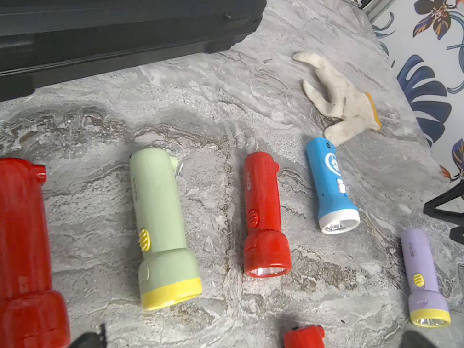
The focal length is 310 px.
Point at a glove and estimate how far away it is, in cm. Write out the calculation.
Pixel: (349, 105)
Endpoints: (320, 56), (356, 135)
Apparent span = √((356 - 320)² + (135 - 56)²) = 87 px
True span ≈ 13.2 cm
Distance = focal length × true span / apparent span = 310 × 13.2 / 87 = 47.0 cm
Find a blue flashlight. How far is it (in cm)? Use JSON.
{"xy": [337, 212], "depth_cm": 35.6}
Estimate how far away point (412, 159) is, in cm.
60.0
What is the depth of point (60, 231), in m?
0.234
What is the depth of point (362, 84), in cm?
60.6
